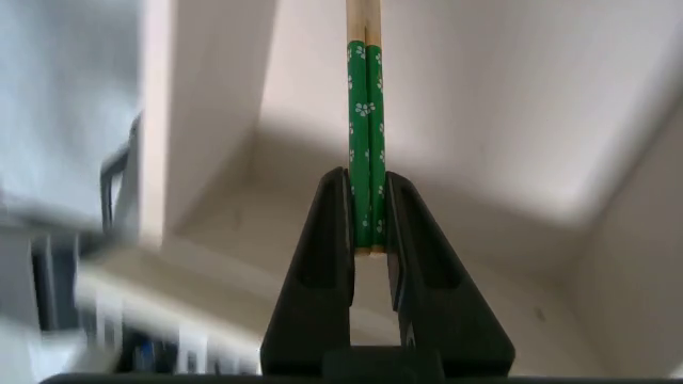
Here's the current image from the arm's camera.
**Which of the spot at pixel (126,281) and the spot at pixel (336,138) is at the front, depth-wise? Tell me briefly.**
The spot at pixel (126,281), I think.

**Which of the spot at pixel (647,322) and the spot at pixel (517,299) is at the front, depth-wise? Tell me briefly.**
The spot at pixel (647,322), I think.

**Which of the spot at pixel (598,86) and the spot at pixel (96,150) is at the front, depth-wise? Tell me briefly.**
The spot at pixel (598,86), I think.

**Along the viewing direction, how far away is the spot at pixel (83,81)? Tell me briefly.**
33.4 inches, roughly.

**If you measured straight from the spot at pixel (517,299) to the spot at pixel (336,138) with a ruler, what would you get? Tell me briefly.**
Roughly 8.4 inches in a straight line.

